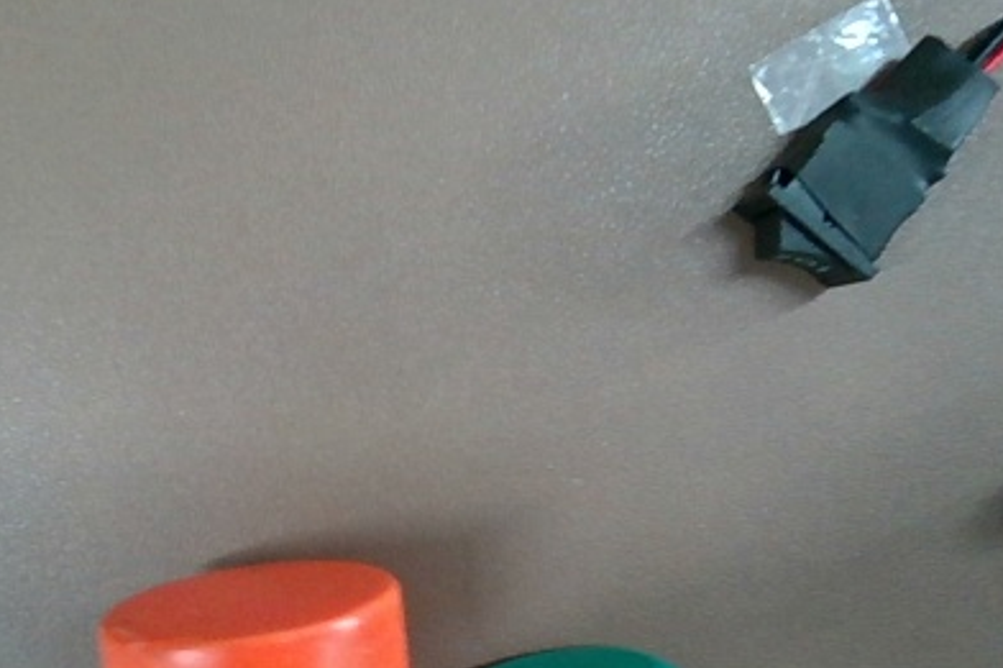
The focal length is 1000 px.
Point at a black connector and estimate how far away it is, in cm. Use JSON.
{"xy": [855, 172], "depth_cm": 14.7}
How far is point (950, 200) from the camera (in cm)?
15.9
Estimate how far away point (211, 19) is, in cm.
16.1
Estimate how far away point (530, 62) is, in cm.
16.0
